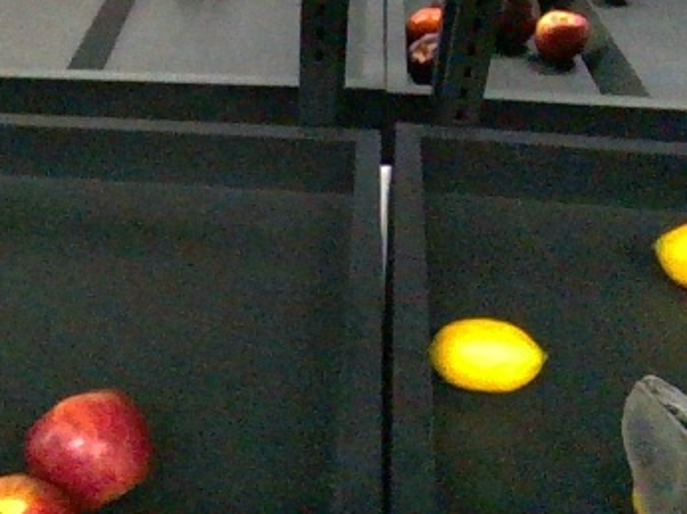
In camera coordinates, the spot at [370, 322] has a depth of 639 millimeters.
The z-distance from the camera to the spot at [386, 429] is 565 millimeters.
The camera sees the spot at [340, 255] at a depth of 791 millimeters.
